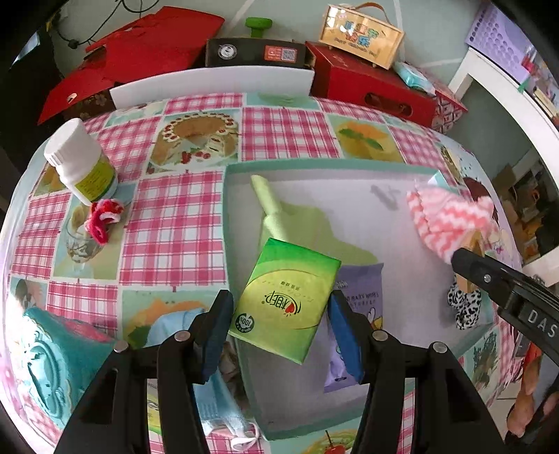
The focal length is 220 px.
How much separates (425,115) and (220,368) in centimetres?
66.0

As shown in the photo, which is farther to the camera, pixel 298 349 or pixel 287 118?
pixel 287 118

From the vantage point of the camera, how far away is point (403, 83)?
366 mm

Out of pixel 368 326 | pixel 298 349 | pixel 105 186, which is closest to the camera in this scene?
pixel 368 326

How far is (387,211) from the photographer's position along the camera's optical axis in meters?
0.220

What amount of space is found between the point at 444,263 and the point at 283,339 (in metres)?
0.226

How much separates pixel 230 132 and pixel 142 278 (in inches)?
7.86

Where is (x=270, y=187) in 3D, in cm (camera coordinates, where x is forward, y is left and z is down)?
(19.3, 0.7, -4.8)

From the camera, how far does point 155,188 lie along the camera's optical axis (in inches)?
7.95

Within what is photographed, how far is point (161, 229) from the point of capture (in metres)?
0.184

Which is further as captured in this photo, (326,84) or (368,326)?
(326,84)

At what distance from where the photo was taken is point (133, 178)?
20.3 centimetres

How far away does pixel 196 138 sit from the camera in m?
0.234

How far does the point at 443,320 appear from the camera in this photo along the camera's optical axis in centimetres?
17.4

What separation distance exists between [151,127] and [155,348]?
0.294m

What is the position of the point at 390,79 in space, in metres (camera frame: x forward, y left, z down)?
(0.356, -0.273, -0.391)

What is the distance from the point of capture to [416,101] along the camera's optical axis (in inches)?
14.58
